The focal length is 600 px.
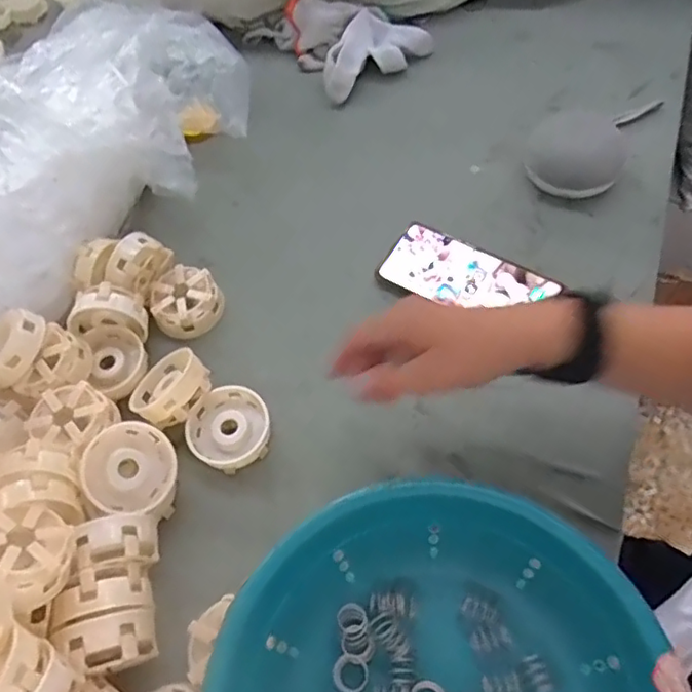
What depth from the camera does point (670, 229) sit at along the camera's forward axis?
1.477 metres

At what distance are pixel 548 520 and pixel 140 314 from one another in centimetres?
38.3

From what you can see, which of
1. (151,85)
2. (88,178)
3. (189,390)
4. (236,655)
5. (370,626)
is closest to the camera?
(236,655)

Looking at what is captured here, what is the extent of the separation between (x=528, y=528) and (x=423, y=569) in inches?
3.77

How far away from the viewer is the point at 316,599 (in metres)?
0.424

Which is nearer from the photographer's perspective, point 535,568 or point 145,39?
point 535,568

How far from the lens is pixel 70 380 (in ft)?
1.657

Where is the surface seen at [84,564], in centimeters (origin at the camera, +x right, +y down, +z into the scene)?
(-17.8, 14.8, 40.9)

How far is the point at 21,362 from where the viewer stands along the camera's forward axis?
0.490 metres

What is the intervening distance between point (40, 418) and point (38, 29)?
69.8 cm

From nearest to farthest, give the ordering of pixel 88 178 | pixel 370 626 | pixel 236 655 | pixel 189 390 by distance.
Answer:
pixel 236 655 → pixel 370 626 → pixel 189 390 → pixel 88 178

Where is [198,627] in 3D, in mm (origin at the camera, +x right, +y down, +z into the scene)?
(-101, 192, 410)

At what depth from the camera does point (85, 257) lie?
1.828 ft

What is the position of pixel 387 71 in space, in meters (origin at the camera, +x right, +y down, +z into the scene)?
(0.051, -0.339, 0.741)

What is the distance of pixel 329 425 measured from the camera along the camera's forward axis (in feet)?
1.703

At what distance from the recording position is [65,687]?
0.353m

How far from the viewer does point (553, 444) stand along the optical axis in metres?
0.501

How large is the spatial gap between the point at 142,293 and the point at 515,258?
382mm

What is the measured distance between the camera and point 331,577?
0.431 meters

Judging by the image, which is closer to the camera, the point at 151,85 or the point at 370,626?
the point at 370,626

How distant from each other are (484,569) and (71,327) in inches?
16.14

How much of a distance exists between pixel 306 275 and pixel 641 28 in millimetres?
512

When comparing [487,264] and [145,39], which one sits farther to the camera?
[145,39]
